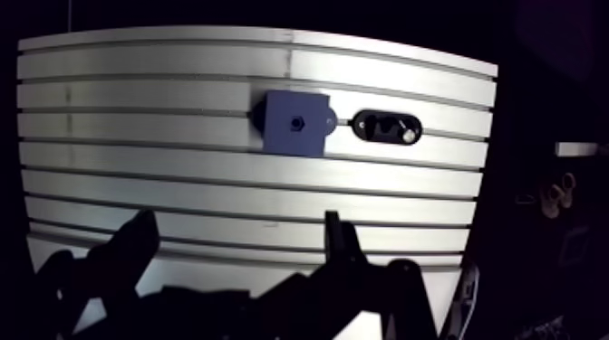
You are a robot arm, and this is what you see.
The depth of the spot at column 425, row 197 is 53 cm.
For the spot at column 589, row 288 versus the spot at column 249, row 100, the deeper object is the spot at column 589, row 288.
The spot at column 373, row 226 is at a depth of 53 cm.
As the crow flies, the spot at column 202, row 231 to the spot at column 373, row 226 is 26 cm.
